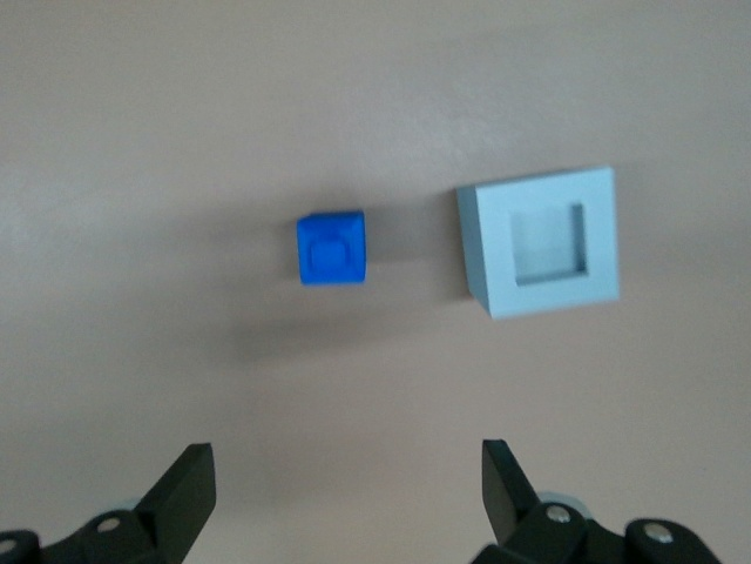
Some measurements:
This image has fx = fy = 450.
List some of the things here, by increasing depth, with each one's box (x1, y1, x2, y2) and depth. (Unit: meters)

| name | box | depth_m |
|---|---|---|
| blue cube | [297, 210, 366, 286] | 0.305 |
| light blue square block | [458, 167, 620, 318] | 0.308 |

